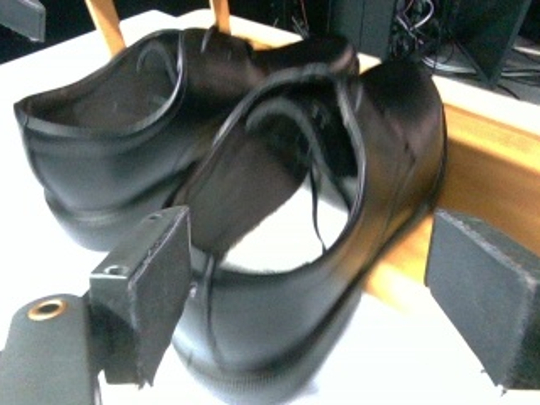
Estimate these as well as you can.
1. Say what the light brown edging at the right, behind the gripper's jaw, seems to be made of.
It seems to be made of wood.
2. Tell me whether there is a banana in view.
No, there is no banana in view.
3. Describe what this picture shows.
A pair of black shoes sits on a white surface between the dark jaws of a gripper, with wooden pieces and cables behind them.
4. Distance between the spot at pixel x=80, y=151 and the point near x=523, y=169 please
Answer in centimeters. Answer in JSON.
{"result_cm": 30.1}
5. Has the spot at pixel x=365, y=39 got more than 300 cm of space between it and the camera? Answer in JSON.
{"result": false}
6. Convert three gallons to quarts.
12 quarts
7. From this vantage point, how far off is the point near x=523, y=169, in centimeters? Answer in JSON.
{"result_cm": 27.1}
